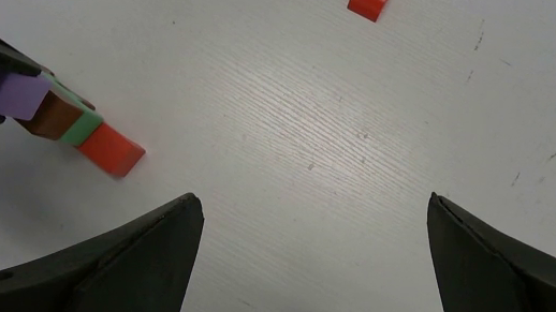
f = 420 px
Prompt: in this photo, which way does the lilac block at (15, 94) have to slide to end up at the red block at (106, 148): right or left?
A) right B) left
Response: A

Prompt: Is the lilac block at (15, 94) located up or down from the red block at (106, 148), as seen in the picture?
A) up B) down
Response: A

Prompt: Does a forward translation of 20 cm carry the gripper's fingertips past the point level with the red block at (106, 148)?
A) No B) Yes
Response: B

